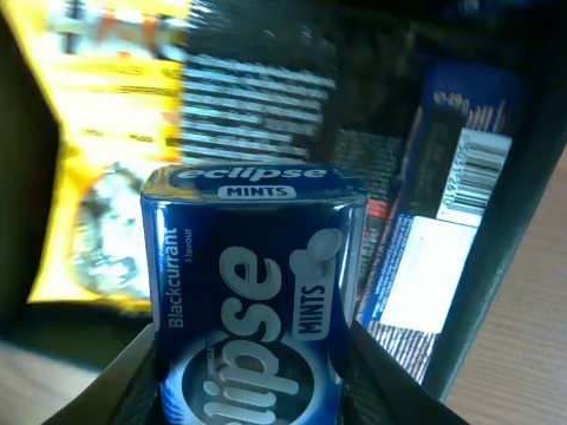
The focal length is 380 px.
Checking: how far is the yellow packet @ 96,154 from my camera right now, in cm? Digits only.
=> 14.2
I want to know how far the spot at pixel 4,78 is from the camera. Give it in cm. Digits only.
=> 14.0
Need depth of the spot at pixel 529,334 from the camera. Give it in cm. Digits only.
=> 22.6
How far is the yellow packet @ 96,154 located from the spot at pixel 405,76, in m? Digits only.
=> 0.116
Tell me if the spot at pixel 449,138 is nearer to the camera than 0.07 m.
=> nope
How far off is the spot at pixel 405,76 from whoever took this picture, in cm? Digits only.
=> 13.4
